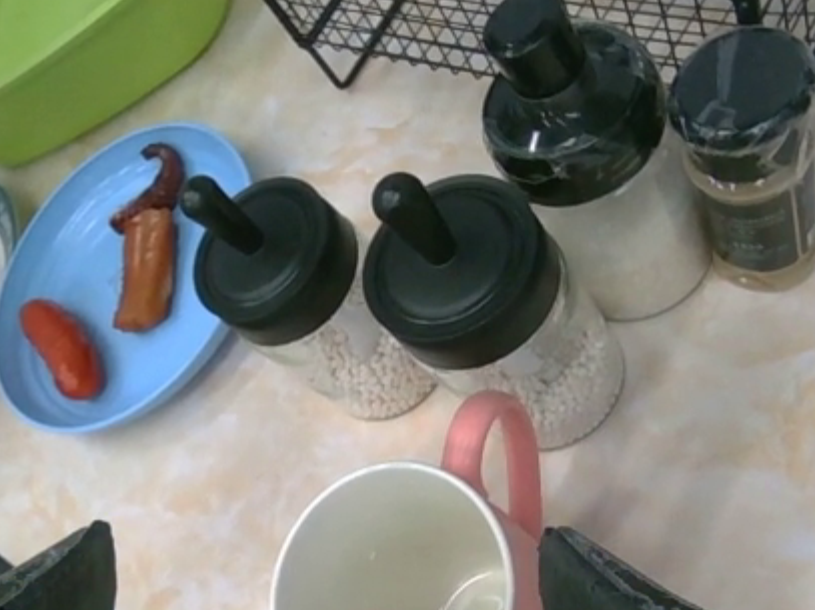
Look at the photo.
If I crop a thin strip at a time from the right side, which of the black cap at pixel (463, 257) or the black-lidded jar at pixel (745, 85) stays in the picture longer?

The black cap.

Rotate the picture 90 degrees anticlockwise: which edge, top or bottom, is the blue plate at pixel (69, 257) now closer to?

Bottom.

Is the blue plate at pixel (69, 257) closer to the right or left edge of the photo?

Left.

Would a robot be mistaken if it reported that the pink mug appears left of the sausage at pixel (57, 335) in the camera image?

Yes.

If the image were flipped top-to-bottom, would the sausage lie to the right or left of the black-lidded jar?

Left.

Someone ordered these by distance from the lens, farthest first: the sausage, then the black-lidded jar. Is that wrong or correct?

Correct.

